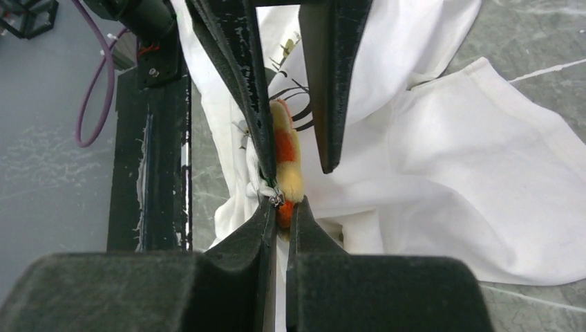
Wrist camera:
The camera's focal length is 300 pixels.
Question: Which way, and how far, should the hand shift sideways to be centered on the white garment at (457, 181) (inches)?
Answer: Right 5.6 inches

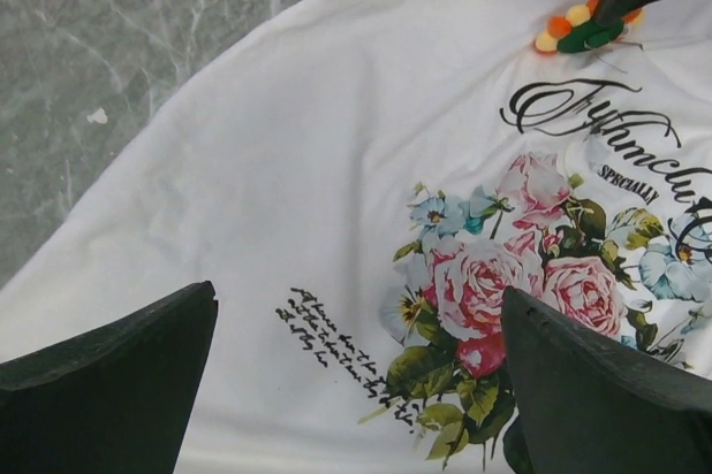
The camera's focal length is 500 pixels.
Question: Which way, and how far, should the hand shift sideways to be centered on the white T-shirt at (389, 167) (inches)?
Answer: Right 0.5 inches

